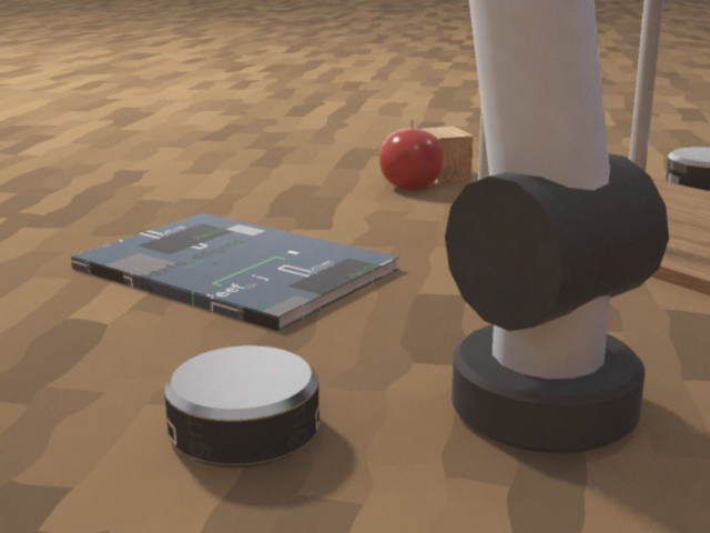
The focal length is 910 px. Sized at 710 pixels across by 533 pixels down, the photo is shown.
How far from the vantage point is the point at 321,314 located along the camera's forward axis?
673mm

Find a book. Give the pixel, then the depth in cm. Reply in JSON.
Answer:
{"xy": [237, 268], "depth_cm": 73.8}

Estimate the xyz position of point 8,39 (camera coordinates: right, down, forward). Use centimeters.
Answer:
(-99.2, -64.9, 259.5)

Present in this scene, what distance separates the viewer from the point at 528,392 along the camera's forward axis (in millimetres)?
482

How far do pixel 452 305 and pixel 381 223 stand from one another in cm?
21.8

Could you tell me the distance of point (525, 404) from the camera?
481 mm

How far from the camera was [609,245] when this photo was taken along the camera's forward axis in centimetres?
46.6

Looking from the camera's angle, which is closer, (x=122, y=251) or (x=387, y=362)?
(x=387, y=362)

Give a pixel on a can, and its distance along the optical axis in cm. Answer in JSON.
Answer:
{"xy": [242, 406], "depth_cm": 46.9}

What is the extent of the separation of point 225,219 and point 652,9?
0.494 meters

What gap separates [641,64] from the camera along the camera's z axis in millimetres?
968

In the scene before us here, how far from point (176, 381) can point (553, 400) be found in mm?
203

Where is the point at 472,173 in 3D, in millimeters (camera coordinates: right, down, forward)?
(139, -110, 1074)

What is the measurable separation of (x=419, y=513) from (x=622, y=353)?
166mm

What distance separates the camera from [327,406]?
540 mm

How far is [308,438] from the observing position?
49.4 cm

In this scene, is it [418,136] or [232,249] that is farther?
[418,136]

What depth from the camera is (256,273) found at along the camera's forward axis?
72.5 centimetres

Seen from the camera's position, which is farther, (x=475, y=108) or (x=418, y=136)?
(x=475, y=108)
